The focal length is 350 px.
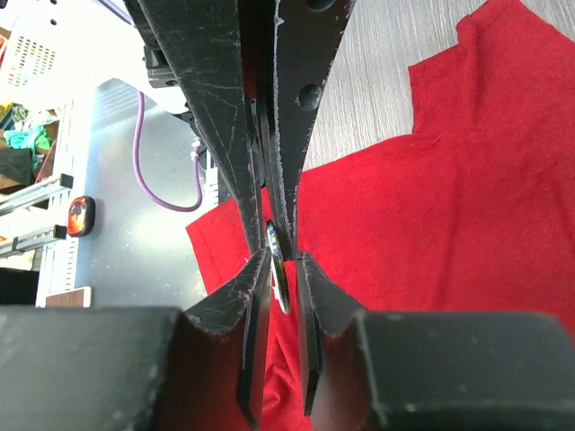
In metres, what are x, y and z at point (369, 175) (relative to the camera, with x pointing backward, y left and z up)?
(-0.461, -0.106, 0.052)

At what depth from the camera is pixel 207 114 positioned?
4.38 inches

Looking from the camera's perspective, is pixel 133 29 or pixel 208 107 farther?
pixel 133 29

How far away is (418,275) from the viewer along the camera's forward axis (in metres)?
0.406

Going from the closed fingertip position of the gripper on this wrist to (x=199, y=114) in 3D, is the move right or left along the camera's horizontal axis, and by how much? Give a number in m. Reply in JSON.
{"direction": "left", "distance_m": 0.026}

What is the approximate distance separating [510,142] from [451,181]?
0.245 ft

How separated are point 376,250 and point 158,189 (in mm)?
415

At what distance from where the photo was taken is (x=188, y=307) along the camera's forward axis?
0.554 m

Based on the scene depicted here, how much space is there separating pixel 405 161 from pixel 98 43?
36.7cm

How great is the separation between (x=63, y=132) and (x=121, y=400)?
992 millimetres

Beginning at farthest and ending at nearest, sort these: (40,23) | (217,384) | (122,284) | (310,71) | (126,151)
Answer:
(126,151) > (122,284) > (40,23) > (310,71) > (217,384)

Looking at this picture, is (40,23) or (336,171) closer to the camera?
(40,23)

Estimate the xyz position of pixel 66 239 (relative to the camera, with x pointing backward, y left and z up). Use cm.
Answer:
(-73.9, 47.2, -5.1)

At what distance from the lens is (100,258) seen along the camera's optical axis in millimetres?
677

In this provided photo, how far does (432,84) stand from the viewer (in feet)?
1.466

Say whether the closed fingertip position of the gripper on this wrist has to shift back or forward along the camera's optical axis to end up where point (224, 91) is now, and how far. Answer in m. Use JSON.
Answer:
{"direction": "back", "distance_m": 0.044}

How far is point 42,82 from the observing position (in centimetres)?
77.6

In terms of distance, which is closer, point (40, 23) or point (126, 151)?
point (40, 23)

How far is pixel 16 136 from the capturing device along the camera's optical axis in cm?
214.6

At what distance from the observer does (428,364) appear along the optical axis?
1.27 inches

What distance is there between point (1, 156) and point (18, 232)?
1.728 m

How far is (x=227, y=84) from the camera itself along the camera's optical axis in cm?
10.4

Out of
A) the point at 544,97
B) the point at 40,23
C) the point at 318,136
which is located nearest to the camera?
the point at 40,23

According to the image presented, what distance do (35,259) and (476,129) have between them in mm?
983

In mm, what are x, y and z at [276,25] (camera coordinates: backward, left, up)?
(-92, 3, 50)

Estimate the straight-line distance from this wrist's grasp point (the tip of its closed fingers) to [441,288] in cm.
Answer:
30.5

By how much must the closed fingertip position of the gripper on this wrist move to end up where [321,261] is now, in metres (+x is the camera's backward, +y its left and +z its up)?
(-0.316, -0.045, -0.044)
